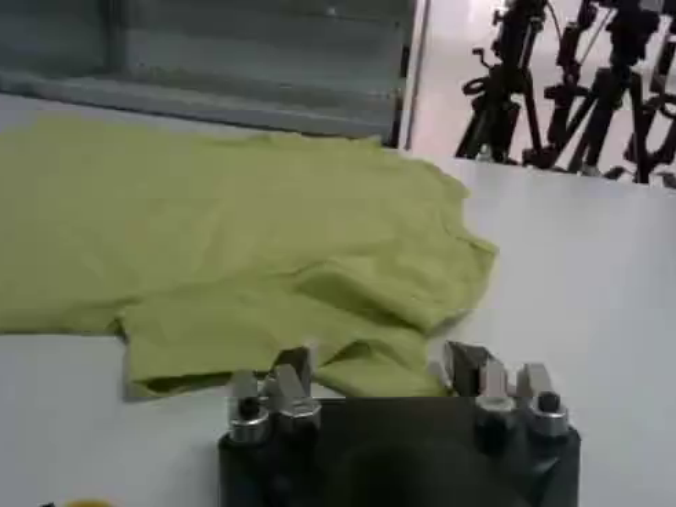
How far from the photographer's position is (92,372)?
8.62 inches

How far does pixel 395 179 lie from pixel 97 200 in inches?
11.47

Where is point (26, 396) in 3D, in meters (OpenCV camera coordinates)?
(-0.134, 0.061, 0.204)

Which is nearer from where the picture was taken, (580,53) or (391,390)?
(391,390)

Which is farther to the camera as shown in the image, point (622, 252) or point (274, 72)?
point (274, 72)

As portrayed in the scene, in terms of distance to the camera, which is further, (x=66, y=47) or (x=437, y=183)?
(x=66, y=47)

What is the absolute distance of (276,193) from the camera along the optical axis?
440 mm

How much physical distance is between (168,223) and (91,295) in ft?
0.341

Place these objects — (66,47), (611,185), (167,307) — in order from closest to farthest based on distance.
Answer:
1. (167,307)
2. (611,185)
3. (66,47)

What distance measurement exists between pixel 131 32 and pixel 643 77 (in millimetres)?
1478

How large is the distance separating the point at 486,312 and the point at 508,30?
38.97 inches

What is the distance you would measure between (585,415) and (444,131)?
1.285 meters

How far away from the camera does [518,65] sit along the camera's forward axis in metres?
0.948

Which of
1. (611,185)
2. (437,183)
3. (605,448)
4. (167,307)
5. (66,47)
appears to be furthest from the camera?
(66,47)

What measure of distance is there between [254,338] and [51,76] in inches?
52.52

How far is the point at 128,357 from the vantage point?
0.223 m

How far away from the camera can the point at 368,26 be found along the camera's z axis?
1.300m

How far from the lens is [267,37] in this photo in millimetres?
1371

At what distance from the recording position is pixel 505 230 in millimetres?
404

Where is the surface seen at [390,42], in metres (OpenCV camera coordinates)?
(0.151, -0.603, 1.302)

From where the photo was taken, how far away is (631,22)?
996 millimetres

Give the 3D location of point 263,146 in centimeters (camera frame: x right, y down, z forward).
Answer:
(-9.0, -13.0, 56.9)

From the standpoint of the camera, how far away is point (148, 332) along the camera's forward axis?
23.9 centimetres
